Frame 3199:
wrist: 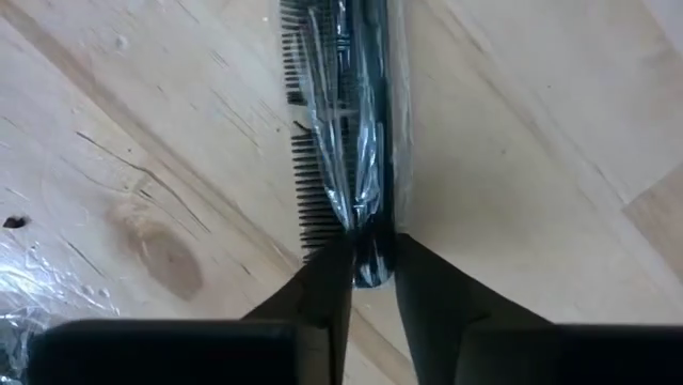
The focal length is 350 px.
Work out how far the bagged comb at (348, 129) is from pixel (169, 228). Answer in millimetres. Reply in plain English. 62mm or so.
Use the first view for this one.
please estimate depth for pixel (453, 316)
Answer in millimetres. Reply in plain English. Estimated at 62mm.
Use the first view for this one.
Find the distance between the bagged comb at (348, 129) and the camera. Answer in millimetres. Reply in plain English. About 91mm from the camera.
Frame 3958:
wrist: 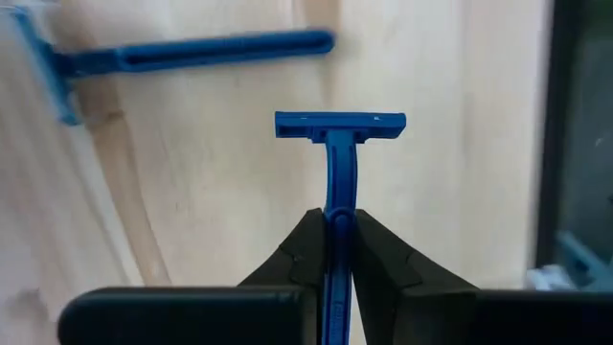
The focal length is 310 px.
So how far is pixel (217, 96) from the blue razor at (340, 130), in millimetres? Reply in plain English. ~60mm
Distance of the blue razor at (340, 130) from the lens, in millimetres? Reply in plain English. It's about 98mm away.
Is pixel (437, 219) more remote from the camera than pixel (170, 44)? yes
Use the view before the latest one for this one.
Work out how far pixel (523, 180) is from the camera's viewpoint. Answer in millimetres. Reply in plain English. Close to 99mm.
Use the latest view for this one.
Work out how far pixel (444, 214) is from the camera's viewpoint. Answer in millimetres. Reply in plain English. It's roughly 171mm from the lens.
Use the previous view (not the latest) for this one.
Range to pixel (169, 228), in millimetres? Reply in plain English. I'd estimate 104mm.
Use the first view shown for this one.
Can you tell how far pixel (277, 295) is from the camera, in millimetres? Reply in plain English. About 68mm.
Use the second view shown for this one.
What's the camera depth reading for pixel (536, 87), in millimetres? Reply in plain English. 163mm from the camera.
